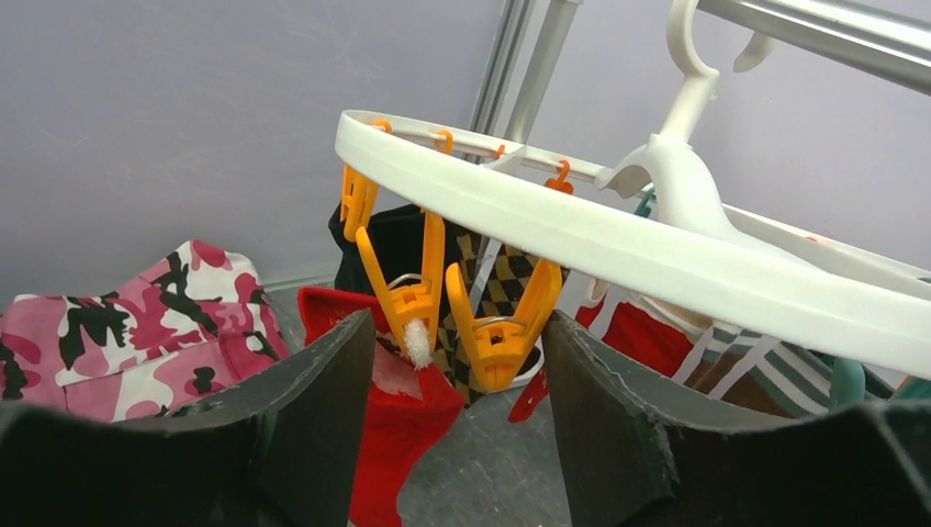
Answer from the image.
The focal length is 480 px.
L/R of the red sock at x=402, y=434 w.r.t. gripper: left
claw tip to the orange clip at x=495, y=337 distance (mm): 15
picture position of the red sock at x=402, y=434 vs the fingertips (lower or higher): lower
